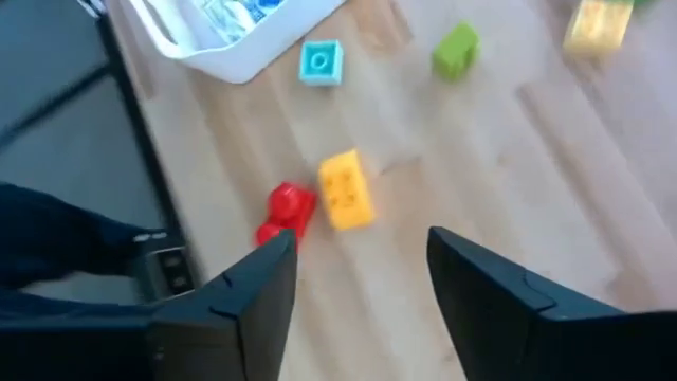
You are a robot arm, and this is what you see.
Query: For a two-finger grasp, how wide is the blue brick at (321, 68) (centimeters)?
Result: 4
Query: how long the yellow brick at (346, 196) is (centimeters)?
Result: 6
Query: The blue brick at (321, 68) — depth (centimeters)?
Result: 29
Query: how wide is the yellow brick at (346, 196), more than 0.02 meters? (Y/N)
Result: Y
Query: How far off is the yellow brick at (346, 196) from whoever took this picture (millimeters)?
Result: 281
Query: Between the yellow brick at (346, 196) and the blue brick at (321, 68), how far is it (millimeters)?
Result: 110
